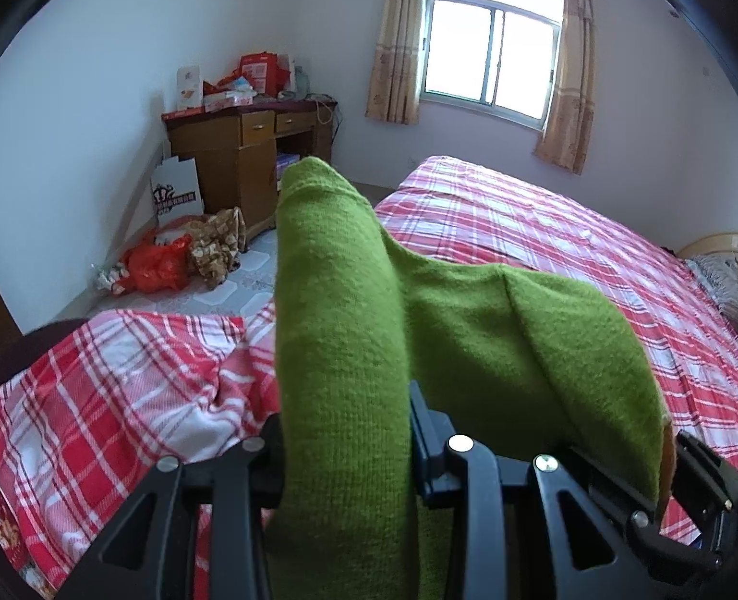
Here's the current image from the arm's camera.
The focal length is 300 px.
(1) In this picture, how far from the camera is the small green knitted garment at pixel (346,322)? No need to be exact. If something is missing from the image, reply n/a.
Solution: 0.10 m
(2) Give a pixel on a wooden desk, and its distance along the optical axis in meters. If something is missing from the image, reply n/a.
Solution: (239,144), 1.17 m
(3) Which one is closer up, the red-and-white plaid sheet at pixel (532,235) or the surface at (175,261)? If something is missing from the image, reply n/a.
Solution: the red-and-white plaid sheet at pixel (532,235)
